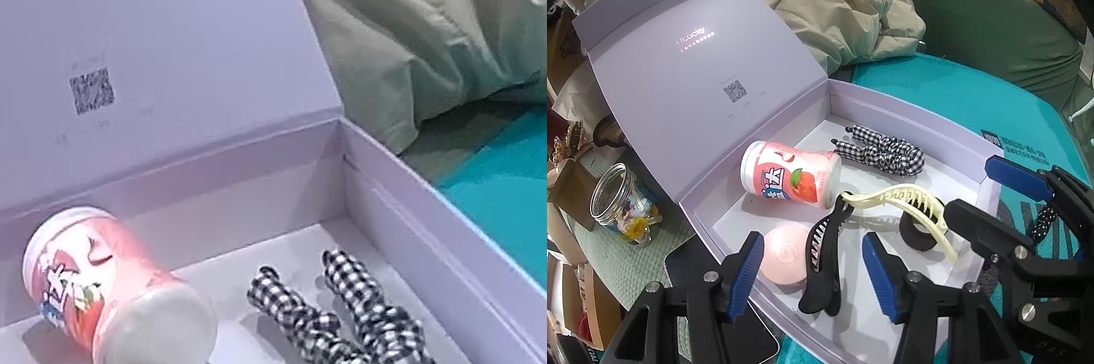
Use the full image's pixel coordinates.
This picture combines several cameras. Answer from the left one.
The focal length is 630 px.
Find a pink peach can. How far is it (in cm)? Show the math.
Location: (109, 302)
Opposite edges: (78, 346), (154, 263)
Span in the image = √((154 - 78)² + (346 - 263)²) = 113 px
Physical span ≈ 4.2 cm
Depth = focal length · physical span / span in the image = 630 · 4.2 / 113 = 23.4 cm
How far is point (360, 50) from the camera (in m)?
0.34
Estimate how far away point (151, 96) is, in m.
0.28
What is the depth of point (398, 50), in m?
0.34
